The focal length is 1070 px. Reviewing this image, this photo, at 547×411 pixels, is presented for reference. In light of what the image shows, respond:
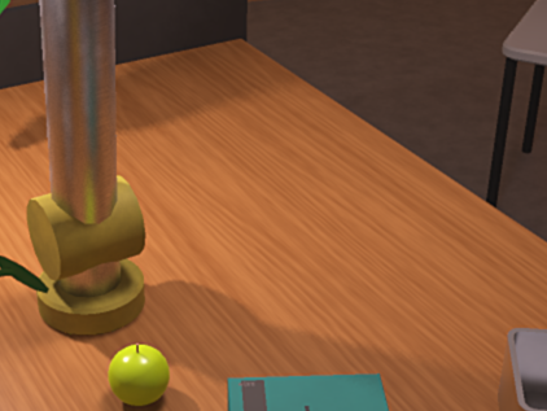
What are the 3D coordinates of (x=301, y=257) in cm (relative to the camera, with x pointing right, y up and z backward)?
(3.3, -6.2, -127.5)

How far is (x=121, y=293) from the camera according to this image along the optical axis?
114.4cm

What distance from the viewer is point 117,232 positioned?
110.4cm

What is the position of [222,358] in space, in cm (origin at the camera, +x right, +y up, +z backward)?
(-5.3, -15.8, -110.9)

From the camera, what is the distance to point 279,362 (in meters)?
1.11

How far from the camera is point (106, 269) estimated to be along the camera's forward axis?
1130 mm

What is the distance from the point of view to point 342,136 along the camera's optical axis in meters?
1.55

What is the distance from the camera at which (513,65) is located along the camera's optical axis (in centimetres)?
256.3

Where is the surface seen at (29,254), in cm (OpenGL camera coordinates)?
(-29.1, -5.9, -126.8)

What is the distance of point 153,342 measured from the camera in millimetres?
1129

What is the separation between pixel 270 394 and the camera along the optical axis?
945 millimetres

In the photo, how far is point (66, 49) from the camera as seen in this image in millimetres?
974
